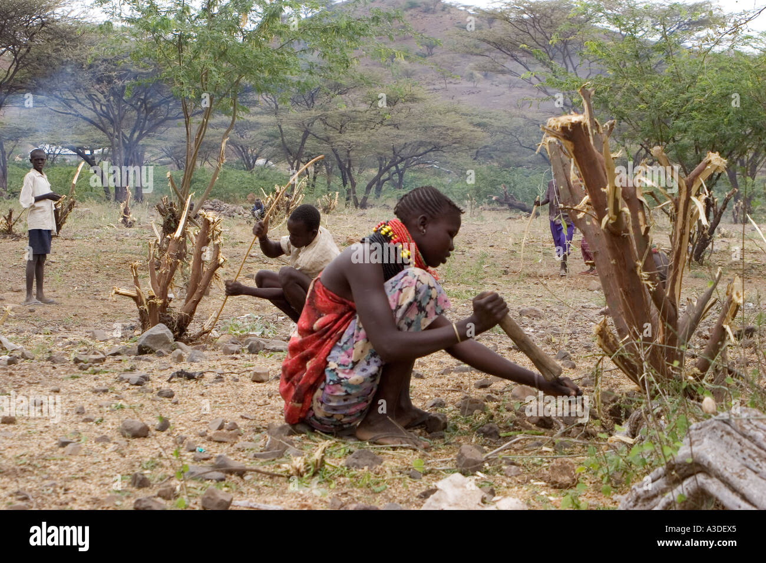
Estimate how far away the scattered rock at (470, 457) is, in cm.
254.9
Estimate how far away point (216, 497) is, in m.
2.12
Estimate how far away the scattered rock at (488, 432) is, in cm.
299.6
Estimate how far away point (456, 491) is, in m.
2.21
